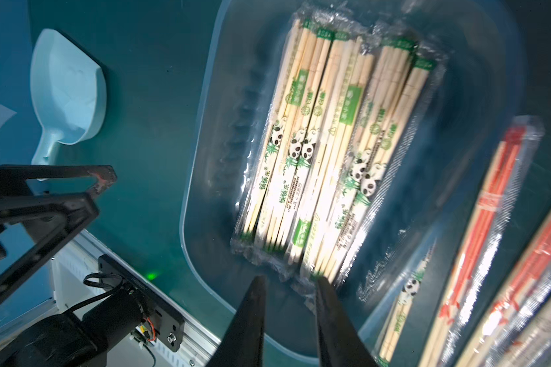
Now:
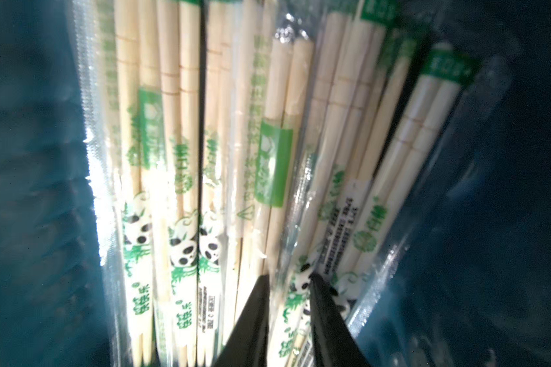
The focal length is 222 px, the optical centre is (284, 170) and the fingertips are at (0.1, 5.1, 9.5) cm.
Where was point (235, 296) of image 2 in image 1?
[315, 182]
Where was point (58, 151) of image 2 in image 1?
[255, 95]
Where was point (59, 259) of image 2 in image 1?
[230, 149]
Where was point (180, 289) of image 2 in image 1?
[287, 173]
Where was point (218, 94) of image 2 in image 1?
[329, 74]
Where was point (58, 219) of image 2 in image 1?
[239, 128]
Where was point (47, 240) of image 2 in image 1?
[230, 135]
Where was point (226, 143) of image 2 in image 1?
[329, 94]
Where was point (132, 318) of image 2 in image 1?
[256, 190]
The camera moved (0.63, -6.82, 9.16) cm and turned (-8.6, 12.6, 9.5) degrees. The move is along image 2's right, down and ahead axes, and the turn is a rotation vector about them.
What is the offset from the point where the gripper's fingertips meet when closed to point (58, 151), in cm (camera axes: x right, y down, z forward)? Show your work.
In image 1: (255, 95)
Lens distortion: small
Corrected for the turn = (255, 95) rotated by (8.6, -12.6, -9.5) degrees = (182, 60)
Disparity in x = 182 - 58 = 124 px
Pixels from centre = 182 - 284 = -102 px
Depth = (focal length * move right - pixels from centre * move ahead) / disparity = (222 * 0.63 - (-102) * 9.16) / 124 = (139.86 - (-934.32)) / 124 = 1074.18 / 124 = 8.7 cm
Right of the camera = (x - centre x) * depth / focal length = (58 - 284) * 8.7 / 222 = -8.9 cm
Down from the camera = (y - centre y) * depth / focal length = (151 - 170) * 8.7 / 222 = -0.7 cm
From the fingertips = (right, down, depth) - fingertips = (-8.9, -0.7, 8.7) - (0.1, 5.1, 9.5) = (-9.0, -5.8, -0.8) cm
Would closing now pinch that exact spot? no
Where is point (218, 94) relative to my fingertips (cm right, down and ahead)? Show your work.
In image 1: (329, 74)
Lens distortion: small, but non-square pixels can throw off triangulation
Depth: about 7.6 cm
Right of the camera: about -2.2 cm
Down from the camera: about -2.4 cm
From the fingertips = (right, down, depth) - fingertips = (-2.2, -2.4, 7.6) - (0.1, 5.1, 9.5) = (-2.3, -7.5, -1.9) cm
Would closing now pinch that exact spot? no
